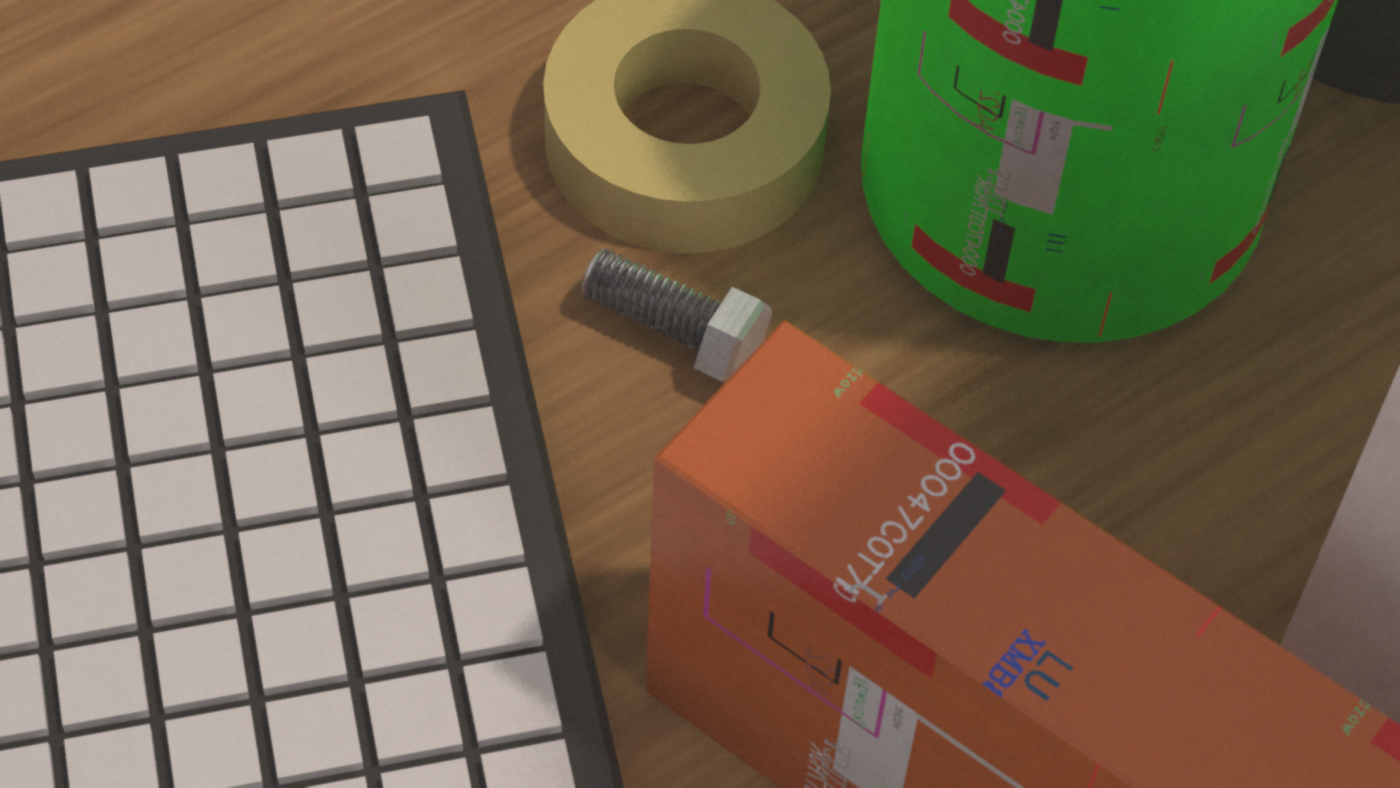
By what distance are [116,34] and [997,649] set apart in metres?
0.284

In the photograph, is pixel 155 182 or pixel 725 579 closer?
pixel 725 579

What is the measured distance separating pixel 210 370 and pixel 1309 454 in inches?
9.02

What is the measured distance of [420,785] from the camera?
1.785ft

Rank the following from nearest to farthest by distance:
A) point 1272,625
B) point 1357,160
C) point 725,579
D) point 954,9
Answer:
point 725,579
point 954,9
point 1272,625
point 1357,160

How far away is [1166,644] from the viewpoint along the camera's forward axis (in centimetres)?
48.3

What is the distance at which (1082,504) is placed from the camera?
602 millimetres

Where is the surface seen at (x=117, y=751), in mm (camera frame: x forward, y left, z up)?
(546, 109, -67)

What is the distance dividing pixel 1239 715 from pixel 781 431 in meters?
0.091

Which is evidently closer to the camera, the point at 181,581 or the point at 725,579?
the point at 725,579

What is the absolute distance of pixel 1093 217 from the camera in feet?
1.897

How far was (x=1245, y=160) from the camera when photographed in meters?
0.577

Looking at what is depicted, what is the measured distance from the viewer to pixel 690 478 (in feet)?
1.632

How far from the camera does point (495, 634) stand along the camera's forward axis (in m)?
0.562

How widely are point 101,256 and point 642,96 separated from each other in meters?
0.128

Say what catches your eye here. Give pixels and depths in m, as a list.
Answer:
- bolt [680,312]: 0.609 m

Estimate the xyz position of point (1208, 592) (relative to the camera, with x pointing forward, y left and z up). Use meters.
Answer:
(0.591, -0.103, -0.040)

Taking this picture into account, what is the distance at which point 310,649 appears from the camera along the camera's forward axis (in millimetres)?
559
